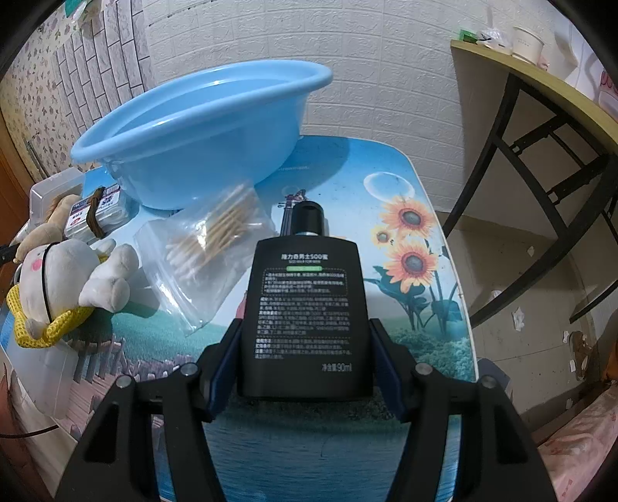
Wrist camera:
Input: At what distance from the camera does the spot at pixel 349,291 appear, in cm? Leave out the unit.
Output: 10.8
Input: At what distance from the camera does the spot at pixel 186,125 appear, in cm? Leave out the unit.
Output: 9.1
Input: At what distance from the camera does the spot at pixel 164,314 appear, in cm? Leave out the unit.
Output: 13.0
